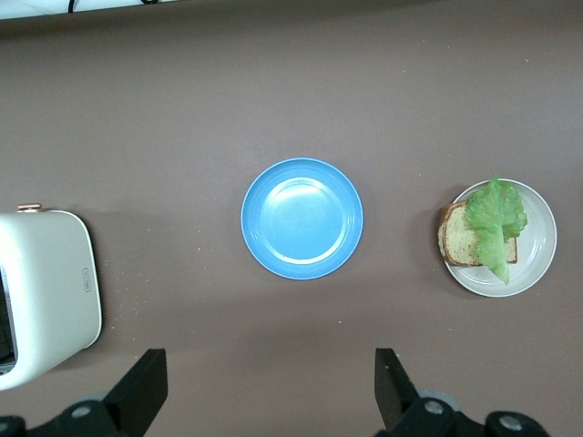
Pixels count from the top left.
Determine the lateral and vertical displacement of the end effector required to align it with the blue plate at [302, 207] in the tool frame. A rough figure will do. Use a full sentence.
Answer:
Aiming the tool tip at the blue plate without moving forward requires 2 centimeters right and 5 centimeters up.
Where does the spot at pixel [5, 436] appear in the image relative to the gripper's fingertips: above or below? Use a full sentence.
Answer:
In the image, the spot at pixel [5, 436] is below the gripper's fingertips.
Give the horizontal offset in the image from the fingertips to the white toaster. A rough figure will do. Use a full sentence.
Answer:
To be in line with the white toaster, the fingertips should slide 32 centimeters left.
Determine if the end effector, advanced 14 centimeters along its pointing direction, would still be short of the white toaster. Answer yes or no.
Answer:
yes
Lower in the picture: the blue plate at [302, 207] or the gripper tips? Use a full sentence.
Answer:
In the picture, the gripper tips appear lower than the blue plate at [302, 207].
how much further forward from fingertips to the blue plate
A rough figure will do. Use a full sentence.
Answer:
The gripper's remaining advance to be level with the blue plate is 43 centimeters.
